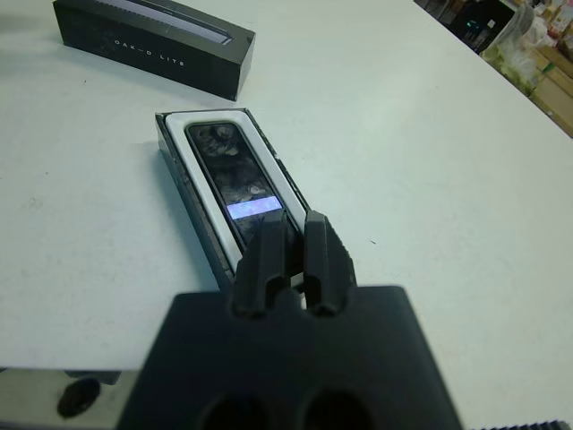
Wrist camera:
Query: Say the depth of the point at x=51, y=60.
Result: 6.0 inches
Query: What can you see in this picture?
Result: I can see a black gripper, a white table, a closed black box with lettering, an open box holding a shiny dark object, and some clutter in the top right corner.
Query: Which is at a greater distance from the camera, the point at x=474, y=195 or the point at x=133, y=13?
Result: the point at x=474, y=195
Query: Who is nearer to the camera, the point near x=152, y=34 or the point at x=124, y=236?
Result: the point at x=124, y=236
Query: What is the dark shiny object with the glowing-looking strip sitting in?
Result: An open box with a white insert
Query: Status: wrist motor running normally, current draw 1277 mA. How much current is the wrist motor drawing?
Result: 1277 mA
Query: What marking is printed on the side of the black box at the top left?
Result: It has small, widely spaced pale lettering that looks like "OAK-D LITE".
